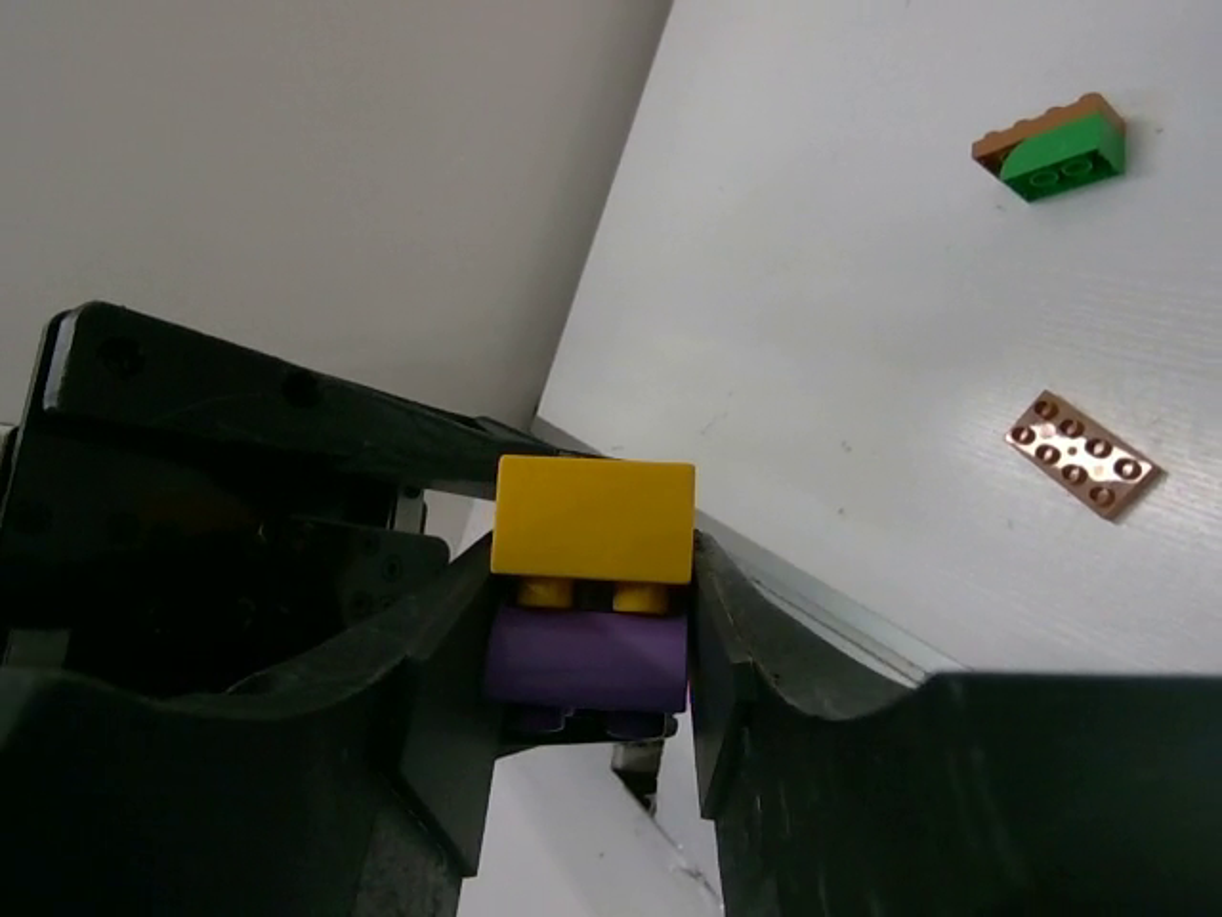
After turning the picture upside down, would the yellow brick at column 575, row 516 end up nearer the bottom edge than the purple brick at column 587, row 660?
yes
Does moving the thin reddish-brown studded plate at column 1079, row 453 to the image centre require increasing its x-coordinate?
no
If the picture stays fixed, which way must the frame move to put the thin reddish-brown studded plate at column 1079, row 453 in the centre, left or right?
right
